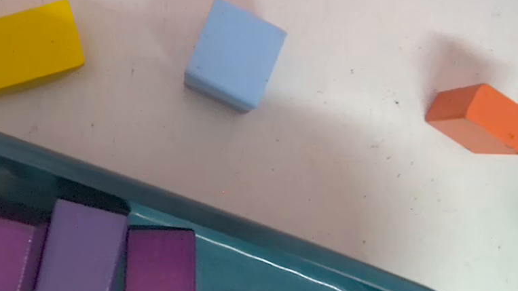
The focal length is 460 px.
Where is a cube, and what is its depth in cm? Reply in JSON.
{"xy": [236, 49], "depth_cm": 16.9}
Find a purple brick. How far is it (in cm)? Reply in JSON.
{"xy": [87, 233], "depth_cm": 18.0}
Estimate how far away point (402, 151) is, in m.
0.206
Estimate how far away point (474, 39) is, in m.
0.206
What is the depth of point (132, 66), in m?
0.196
